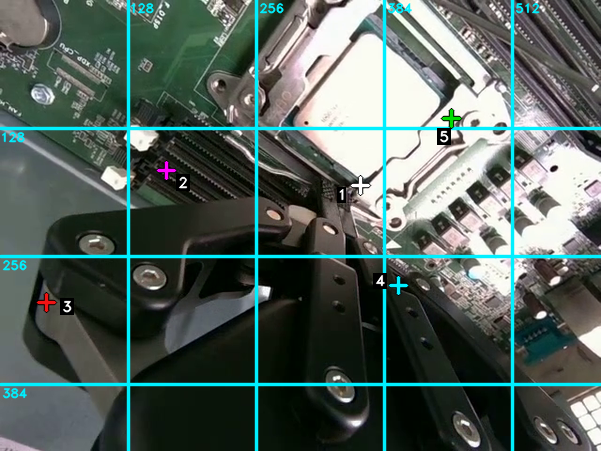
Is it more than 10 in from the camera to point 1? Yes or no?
no
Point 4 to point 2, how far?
4.0 in
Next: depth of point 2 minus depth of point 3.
3.1 in
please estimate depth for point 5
5.4 in
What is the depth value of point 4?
4.8 in
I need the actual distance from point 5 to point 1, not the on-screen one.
1.7 in
